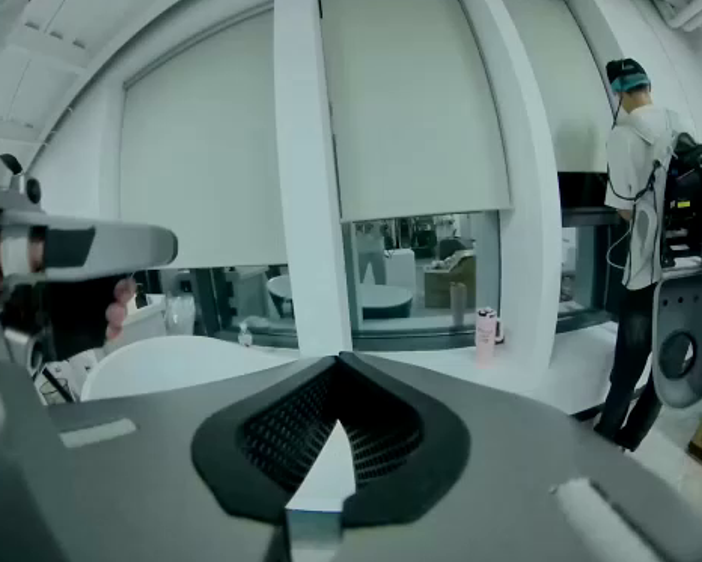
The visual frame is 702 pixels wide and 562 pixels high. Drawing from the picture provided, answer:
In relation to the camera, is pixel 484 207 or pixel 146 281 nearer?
pixel 484 207

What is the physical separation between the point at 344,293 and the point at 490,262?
0.848 metres

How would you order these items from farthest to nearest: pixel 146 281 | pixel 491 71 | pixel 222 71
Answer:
pixel 146 281
pixel 222 71
pixel 491 71

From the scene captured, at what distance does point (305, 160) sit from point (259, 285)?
987 millimetres

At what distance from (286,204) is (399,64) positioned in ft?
2.921

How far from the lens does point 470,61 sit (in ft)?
2.437

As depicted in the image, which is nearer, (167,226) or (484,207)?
(484,207)

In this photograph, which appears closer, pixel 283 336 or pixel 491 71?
pixel 491 71

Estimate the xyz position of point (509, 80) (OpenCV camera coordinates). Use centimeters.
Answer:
(70.0, -82.2, 63.9)

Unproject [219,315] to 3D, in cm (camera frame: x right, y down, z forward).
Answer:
(-96.7, 27.7, 155.4)

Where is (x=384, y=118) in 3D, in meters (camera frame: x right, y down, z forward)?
(0.164, -0.740, 0.884)

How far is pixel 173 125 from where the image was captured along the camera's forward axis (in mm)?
1052

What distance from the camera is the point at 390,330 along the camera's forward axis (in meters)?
1.404

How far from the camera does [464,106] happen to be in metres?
0.814

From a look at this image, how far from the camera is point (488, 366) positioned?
3.299 ft

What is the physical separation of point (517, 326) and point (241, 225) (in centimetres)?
147.7

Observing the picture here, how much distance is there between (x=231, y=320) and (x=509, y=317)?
179.4 centimetres

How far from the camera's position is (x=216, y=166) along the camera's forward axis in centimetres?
106.3

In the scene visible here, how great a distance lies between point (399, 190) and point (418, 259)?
1.797 ft

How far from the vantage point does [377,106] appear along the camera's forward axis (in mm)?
874

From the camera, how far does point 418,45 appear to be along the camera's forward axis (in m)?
0.761

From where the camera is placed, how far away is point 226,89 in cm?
94.4

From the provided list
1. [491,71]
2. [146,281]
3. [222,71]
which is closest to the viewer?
[491,71]
